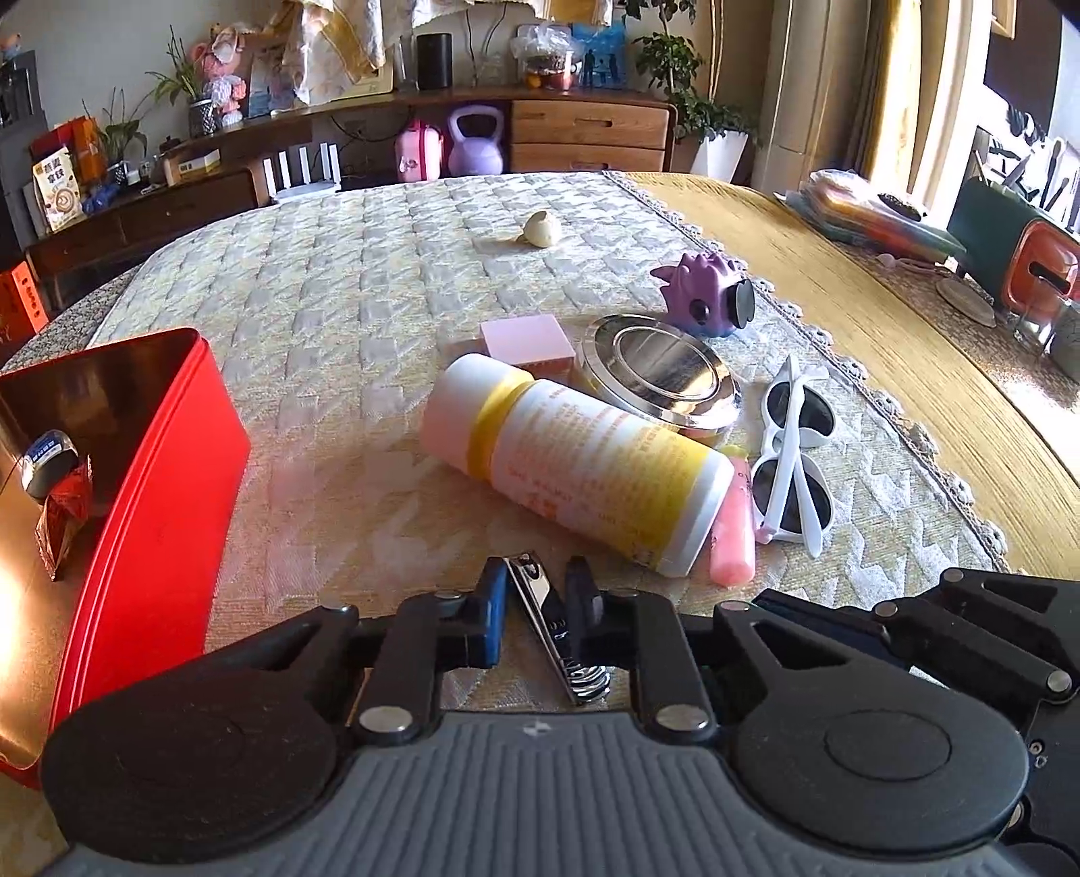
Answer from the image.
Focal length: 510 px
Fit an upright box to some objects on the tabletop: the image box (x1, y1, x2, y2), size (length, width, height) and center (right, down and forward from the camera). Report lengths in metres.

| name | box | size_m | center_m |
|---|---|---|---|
| white yellow bottle | [421, 353, 733, 577] | [0.105, 0.033, 0.046] | [0.008, 0.014, 0.175] |

